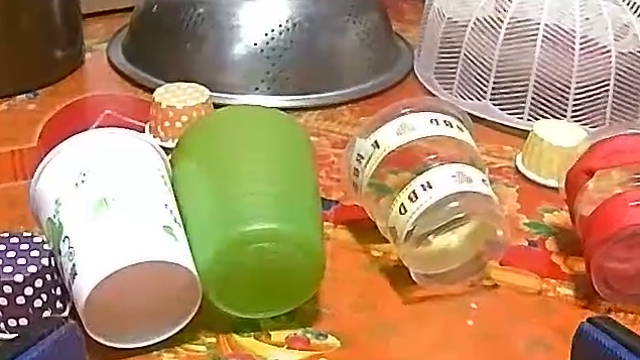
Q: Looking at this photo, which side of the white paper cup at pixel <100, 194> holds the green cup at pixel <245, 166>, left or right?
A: Right
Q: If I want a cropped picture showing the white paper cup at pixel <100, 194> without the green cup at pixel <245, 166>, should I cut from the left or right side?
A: Right
